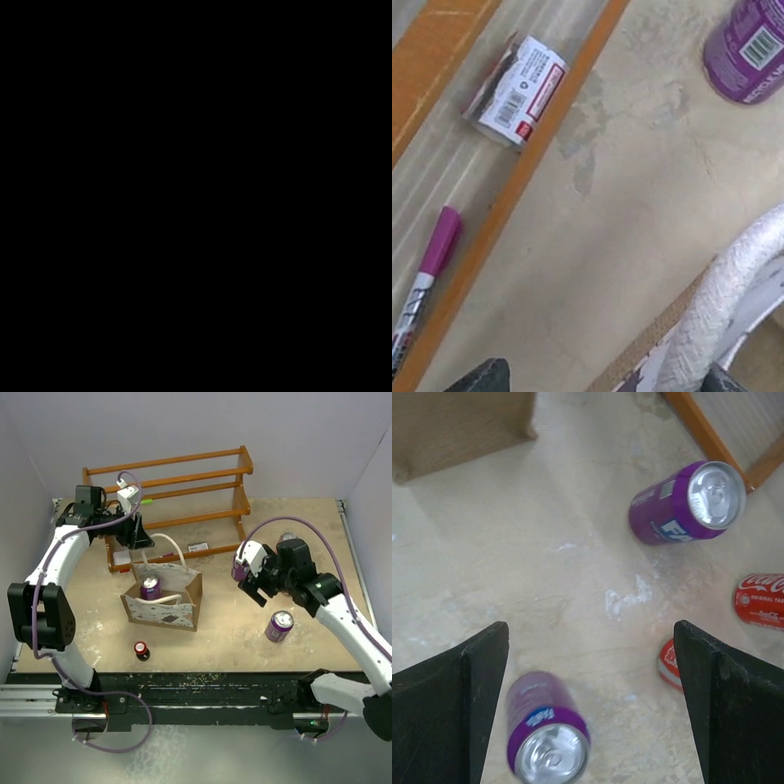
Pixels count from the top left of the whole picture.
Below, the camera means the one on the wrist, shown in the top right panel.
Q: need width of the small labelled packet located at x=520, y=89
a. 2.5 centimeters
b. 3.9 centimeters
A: b
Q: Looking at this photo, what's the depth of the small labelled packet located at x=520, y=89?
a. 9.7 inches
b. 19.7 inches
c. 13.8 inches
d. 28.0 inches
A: c
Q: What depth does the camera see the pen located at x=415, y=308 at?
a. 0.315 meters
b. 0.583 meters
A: a
